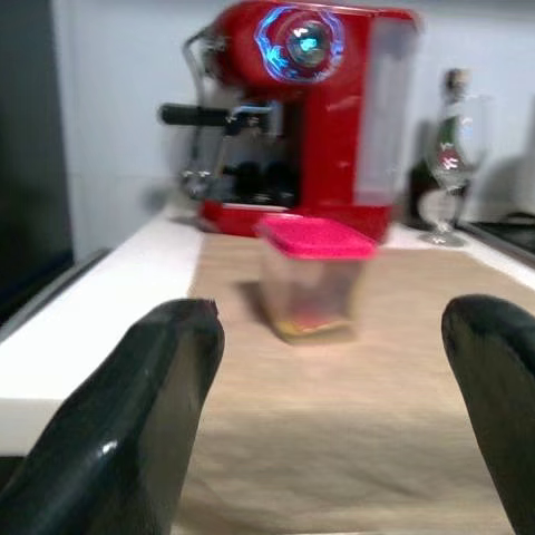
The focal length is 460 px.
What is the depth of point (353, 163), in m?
0.535
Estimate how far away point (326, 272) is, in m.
0.273
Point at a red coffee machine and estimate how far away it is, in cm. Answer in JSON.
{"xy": [318, 71], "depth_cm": 50.2}
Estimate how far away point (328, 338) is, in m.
0.294
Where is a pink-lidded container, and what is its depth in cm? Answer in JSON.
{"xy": [314, 256], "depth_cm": 26.7}
